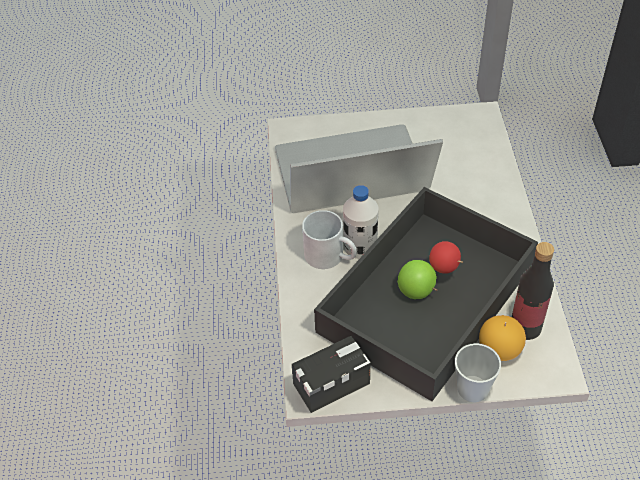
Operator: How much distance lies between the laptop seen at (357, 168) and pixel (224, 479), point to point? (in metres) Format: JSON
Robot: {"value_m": 0.99}
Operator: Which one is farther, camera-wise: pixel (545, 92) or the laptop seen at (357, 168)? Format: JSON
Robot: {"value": "pixel (545, 92)"}
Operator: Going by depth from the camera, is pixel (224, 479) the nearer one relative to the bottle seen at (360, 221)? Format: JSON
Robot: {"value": false}
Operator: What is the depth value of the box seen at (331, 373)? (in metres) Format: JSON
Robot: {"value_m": 1.58}
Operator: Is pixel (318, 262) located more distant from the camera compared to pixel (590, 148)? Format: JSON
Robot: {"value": false}
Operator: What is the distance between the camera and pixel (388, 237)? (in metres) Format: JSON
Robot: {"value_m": 1.79}
